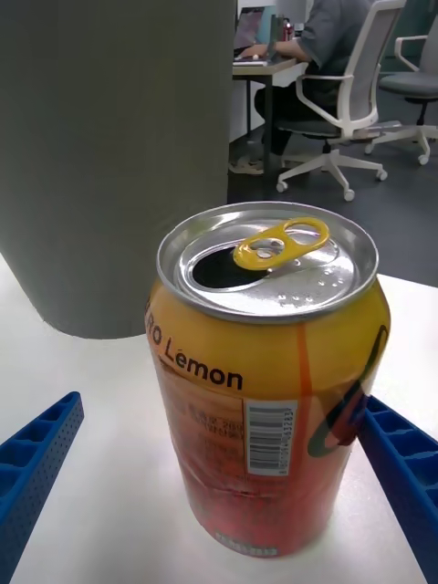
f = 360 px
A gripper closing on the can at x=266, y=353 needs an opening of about 6 centimetres.
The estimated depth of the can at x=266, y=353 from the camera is 7 centimetres.
